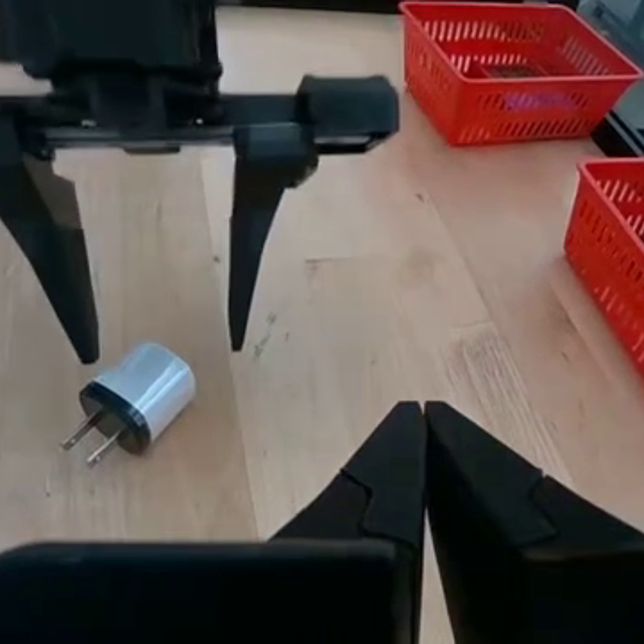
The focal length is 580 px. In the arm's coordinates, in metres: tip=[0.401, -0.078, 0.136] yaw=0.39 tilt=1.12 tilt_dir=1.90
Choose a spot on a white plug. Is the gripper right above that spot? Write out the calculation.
White plug: at (136, 396)
Going straight down, the gripper lands at: (346, 632)
Error right in the image ≈ -0.086 m
Error up in the image ≈ 0.070 m
Image right, in the arm's axes = (cos(yaw), sin(yaw)) = (cos(0.39), sin(0.39)) = (0.925, 0.380)
Image up, in the arm's axes = (-sin(yaw), cos(yaw)) = (-0.380, 0.925)
Move = error right · image right + error up · image up = -0.086 · (0.925, 0.380) + 0.070 · (-0.380, 0.925) = (-0.106, 0.032) m
Target = tip + move = (0.401, -0.078) + (-0.106, 0.032) = (0.295, -0.046) m
Length of the move = √((-0.106)² + 0.032²) = 0.111 m
Lined up (within 0.02 m)? 0.111 ≥ 0.02, so no
